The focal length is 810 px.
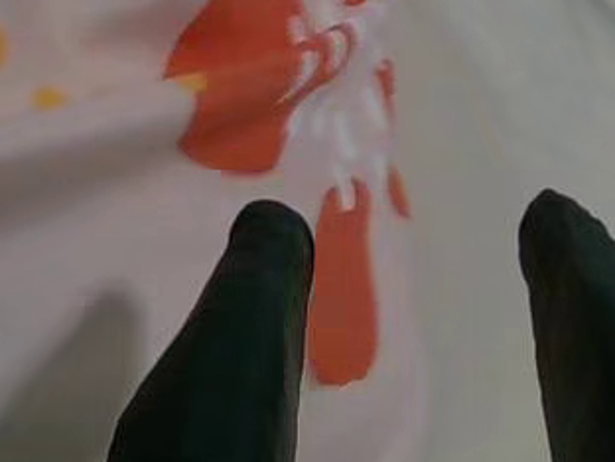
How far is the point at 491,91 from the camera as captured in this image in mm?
367

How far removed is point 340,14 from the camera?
256 millimetres

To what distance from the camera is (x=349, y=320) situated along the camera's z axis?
0.235 metres

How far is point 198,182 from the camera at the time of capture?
0.187 m

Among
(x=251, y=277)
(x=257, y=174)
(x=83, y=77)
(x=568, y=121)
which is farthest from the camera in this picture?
(x=568, y=121)

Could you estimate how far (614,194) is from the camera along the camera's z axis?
35.2 centimetres

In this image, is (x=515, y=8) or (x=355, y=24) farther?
(x=515, y=8)

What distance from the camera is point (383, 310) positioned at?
0.251 meters

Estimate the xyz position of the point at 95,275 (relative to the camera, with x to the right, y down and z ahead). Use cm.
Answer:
(-4.0, 0.8, 15.8)

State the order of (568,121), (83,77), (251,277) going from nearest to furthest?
(251,277)
(83,77)
(568,121)

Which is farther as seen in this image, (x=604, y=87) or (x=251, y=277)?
(x=604, y=87)

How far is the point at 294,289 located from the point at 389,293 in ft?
0.541

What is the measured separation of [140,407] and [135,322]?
95 mm

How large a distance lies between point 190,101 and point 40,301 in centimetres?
5.7

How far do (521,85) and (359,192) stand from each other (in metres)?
0.160

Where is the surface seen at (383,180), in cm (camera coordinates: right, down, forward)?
(2.5, -1.6, 25.7)

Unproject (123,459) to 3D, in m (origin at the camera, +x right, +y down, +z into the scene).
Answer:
(-0.015, 0.019, 0.069)

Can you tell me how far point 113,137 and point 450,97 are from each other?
23.6 cm

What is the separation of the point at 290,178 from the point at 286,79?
0.027 m

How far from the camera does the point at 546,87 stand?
14.56 inches

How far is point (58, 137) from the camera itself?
0.476 feet

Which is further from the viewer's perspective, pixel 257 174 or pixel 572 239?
pixel 257 174

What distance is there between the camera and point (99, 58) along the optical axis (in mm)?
168
